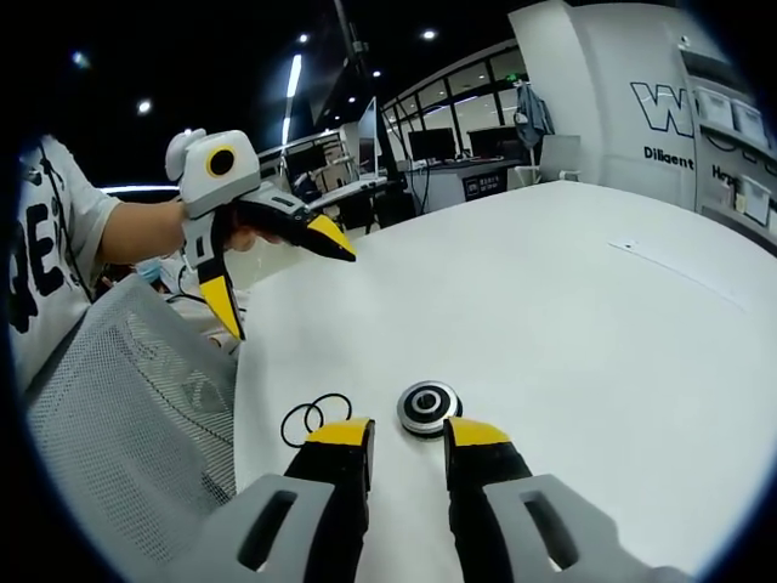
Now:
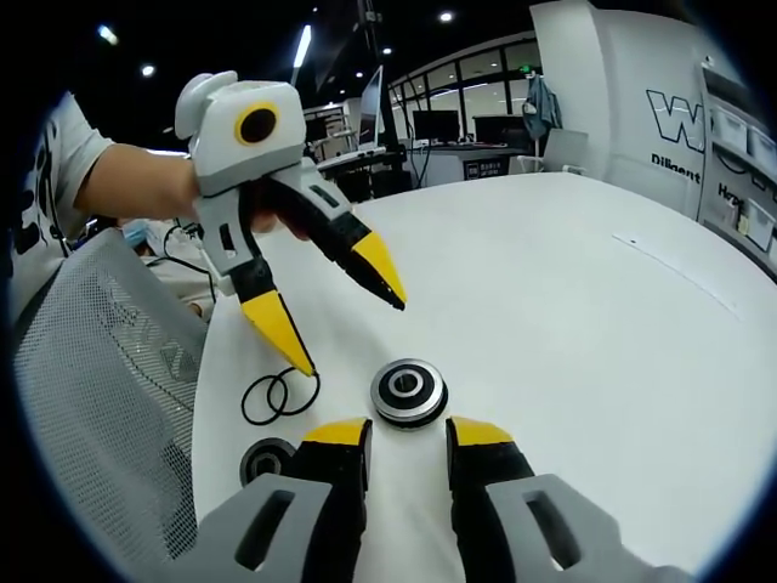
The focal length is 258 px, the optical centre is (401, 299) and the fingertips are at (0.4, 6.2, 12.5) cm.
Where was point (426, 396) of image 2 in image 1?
[444, 411]
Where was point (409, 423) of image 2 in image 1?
[429, 435]
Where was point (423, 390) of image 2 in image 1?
[440, 406]
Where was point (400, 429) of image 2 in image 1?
[422, 440]
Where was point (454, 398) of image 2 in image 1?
[466, 411]
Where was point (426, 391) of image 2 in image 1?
[444, 407]
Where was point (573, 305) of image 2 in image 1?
[571, 316]
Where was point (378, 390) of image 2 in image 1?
[403, 408]
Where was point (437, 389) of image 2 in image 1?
[453, 404]
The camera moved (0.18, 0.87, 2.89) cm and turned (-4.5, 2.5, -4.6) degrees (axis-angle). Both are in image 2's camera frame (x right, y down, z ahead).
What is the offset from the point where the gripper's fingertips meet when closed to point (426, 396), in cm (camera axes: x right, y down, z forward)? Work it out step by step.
Same point in image 1: (444, 411)
Lens distortion: small
Corrected for the turn = (444, 411) rotated by (4.5, -2.5, 4.6) degrees = (423, 390)
Shift in y = 390 - 396 = -6 px, too small to triangulate
Depth ≈ 13.1 cm
Right of the camera ≈ 1.4 cm
Down from the camera ≈ 5.2 cm
From the fingertips = (right, down, depth) - fingertips = (1.4, 5.2, 13.1) - (0.4, 6.2, 12.5) = (1.0, -1.0, 0.6) cm
Between the fingers? maybe
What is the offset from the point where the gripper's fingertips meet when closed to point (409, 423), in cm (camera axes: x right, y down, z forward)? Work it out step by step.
Same point in image 1: (429, 435)
Lens distortion: too large to triangulate
Depth ≈ 12.7 cm
Right of the camera ≈ 0.4 cm
Down from the camera ≈ 6.6 cm
From the fingertips = (right, down, depth) - fingertips = (0.4, 6.6, 12.7) - (0.4, 6.2, 12.5) = (0.0, 0.4, 0.2) cm
Between the fingers? yes
